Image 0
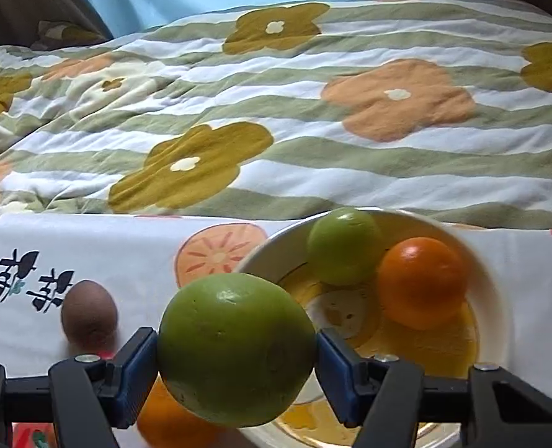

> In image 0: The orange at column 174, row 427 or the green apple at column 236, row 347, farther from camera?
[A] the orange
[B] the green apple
[A]
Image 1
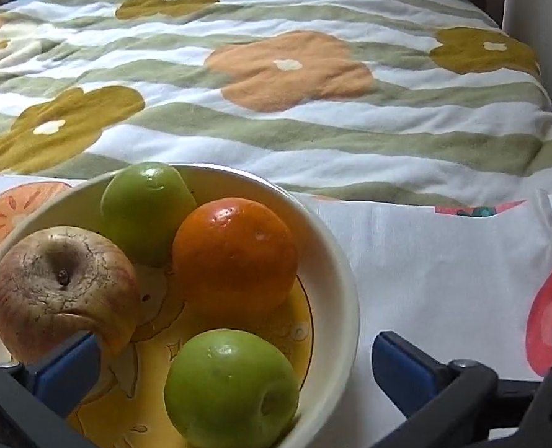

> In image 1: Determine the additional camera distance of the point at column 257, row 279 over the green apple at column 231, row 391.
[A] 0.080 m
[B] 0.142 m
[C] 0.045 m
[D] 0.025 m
[C]
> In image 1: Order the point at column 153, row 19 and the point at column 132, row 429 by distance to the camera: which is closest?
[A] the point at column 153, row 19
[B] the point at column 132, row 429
[B]
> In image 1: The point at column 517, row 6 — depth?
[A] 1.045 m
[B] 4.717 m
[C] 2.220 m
[A]
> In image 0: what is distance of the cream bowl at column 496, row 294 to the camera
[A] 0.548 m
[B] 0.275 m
[B]
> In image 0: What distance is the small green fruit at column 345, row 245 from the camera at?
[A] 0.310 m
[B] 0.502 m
[A]
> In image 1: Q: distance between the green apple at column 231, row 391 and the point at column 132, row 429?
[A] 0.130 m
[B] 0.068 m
[B]
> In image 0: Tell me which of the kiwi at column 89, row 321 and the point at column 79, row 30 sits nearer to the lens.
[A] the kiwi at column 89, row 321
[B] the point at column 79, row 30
[A]
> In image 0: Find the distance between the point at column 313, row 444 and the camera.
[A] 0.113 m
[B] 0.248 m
[B]
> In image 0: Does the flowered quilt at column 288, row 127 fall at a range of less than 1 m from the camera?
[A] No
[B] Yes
[B]
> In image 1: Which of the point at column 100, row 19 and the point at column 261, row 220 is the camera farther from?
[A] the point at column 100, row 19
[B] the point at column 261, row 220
[A]
